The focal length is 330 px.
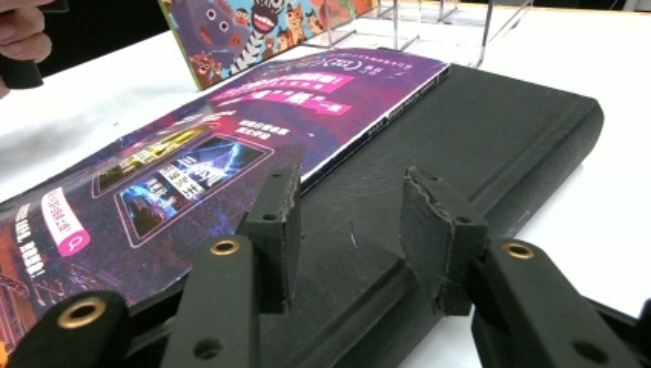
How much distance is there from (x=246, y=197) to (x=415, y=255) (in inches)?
2.83

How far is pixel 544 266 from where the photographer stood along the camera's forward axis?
6.3 cm

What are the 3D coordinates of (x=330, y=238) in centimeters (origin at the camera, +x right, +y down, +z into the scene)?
(0.2, 2.0, 12.4)

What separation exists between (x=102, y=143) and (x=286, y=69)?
17.4cm

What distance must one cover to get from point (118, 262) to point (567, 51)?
1.175ft

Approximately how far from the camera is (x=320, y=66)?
225 mm

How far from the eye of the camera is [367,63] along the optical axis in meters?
0.216

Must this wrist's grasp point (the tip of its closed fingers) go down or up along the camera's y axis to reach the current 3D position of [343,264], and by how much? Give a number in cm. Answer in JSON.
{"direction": "down", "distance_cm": 2.1}

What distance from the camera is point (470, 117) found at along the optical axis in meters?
0.168

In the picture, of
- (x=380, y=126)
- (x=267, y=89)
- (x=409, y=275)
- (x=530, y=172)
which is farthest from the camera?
(x=267, y=89)

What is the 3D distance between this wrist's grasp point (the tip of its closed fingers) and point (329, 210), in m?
0.023

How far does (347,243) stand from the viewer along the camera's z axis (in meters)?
0.122

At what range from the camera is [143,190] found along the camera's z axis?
0.152 m

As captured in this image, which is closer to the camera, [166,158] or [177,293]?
[177,293]

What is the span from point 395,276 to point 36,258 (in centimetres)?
14.0

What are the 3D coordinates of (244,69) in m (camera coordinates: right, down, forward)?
(-0.084, -0.121, 0.353)

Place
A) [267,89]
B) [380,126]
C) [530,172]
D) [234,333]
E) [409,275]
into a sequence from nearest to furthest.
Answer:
[234,333] < [409,275] < [530,172] < [380,126] < [267,89]

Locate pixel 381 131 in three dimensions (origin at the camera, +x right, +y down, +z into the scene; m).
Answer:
(0.029, -0.027, 0.170)

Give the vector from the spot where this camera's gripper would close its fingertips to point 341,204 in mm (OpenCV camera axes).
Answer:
(-2, 2, 24)

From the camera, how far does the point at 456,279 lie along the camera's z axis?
7.3cm

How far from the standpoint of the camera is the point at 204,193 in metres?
0.143

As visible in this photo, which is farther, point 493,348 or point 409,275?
point 409,275

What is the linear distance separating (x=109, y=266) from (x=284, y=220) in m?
0.087

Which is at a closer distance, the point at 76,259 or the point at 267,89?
the point at 76,259

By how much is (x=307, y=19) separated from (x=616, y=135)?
0.307m

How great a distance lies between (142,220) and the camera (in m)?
0.137

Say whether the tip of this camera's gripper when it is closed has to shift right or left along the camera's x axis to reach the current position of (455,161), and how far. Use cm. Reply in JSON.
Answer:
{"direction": "right", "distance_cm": 4.8}
